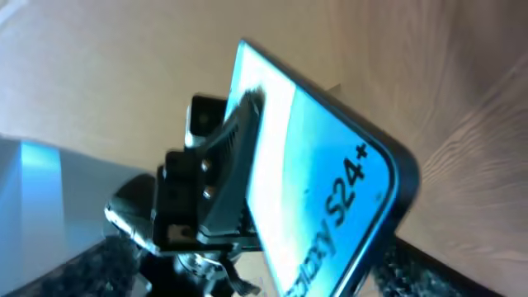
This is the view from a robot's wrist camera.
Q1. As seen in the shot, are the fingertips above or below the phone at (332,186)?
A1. below

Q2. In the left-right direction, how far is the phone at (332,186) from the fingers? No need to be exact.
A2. right 2 centimeters

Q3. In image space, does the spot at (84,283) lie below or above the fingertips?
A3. below

